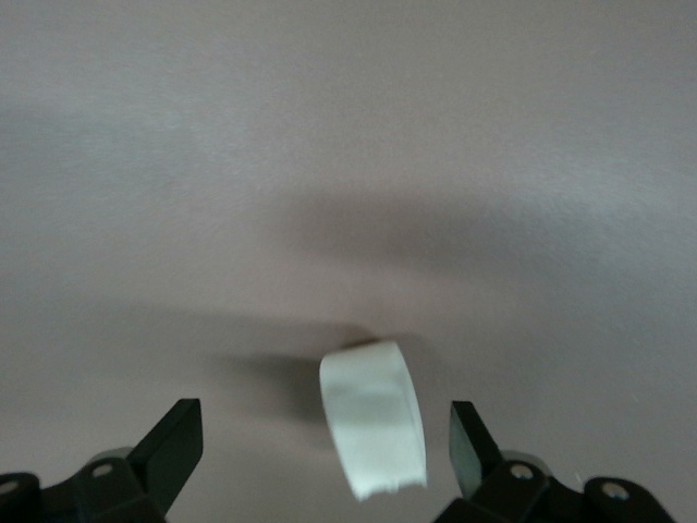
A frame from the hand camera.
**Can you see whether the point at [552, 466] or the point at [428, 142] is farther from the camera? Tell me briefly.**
the point at [552, 466]

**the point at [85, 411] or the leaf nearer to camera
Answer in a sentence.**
I can't find the leaf in this picture.

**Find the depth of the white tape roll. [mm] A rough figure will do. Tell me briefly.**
171 mm from the camera.

